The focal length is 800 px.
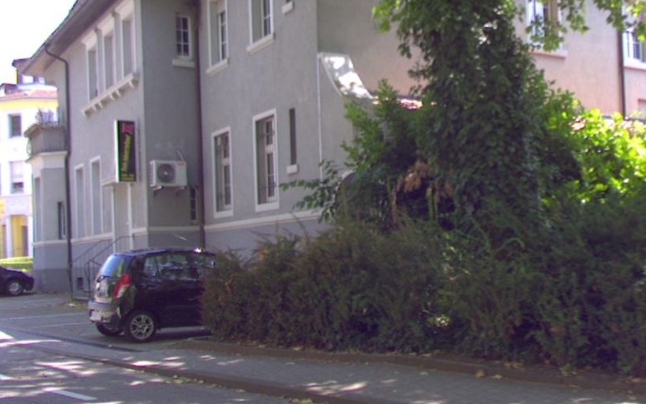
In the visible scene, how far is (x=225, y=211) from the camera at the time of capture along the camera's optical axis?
20714mm

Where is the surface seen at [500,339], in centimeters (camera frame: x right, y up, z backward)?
(184, -139, -810)

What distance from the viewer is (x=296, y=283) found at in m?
10.4

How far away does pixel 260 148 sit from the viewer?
746 inches

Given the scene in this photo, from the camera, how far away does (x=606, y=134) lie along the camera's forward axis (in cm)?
1251

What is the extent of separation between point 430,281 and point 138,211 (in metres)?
13.9

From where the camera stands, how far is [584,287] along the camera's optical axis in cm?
764

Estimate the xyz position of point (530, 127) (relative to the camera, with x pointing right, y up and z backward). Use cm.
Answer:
(233, 82, -878)

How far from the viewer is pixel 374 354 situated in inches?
368

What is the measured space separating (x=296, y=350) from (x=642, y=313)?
4528 mm

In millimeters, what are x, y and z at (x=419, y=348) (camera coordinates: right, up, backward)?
(1093, -1598, -8853)

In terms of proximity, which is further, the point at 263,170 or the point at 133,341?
the point at 263,170

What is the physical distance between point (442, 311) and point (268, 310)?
8.03ft

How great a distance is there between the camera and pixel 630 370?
24.0 feet

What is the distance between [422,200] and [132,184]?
1028 cm

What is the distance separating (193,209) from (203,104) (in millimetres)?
2725

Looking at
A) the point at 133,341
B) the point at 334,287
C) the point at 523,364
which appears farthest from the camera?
the point at 133,341

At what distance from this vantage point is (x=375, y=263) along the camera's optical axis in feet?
31.4

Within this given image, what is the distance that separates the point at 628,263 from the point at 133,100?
54.5 ft

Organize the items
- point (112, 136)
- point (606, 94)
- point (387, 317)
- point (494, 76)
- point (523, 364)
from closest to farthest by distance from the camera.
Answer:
point (523, 364), point (494, 76), point (387, 317), point (606, 94), point (112, 136)

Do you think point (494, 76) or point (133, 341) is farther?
point (133, 341)

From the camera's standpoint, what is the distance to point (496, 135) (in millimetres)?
8910

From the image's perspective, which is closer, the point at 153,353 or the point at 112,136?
the point at 153,353
